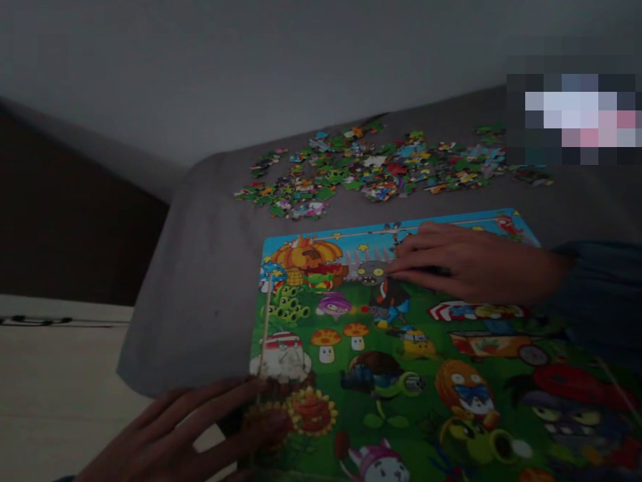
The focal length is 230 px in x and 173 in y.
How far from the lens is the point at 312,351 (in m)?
0.22

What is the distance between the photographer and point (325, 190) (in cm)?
34.5

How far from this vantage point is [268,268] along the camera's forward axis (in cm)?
28.7

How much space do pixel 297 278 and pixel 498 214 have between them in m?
0.25

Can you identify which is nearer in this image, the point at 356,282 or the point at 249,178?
the point at 356,282

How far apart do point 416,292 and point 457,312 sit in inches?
1.60

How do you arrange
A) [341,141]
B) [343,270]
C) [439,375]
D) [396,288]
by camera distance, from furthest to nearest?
[341,141]
[343,270]
[396,288]
[439,375]

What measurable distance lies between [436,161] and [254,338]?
0.37 meters

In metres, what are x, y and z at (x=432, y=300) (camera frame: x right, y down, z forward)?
(0.109, 0.077, 0.222)

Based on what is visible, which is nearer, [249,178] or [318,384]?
[318,384]

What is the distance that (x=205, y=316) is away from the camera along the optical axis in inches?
10.47

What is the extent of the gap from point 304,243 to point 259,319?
12.9 centimetres

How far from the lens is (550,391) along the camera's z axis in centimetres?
16.3

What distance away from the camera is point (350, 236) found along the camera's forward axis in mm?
288

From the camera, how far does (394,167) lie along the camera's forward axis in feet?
1.08

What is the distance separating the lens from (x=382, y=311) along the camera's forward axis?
226 millimetres

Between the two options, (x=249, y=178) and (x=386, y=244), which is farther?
(x=249, y=178)

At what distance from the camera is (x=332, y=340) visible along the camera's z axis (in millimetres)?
220

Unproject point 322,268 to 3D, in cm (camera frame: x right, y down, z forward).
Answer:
(0.2, 4.4, 27.1)

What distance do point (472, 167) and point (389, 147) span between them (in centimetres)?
12.1

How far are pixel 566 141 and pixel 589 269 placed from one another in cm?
27.7

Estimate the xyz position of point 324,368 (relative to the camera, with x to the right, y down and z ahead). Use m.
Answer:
(0.003, 0.158, 0.207)

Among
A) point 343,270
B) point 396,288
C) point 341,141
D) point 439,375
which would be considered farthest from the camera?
point 341,141
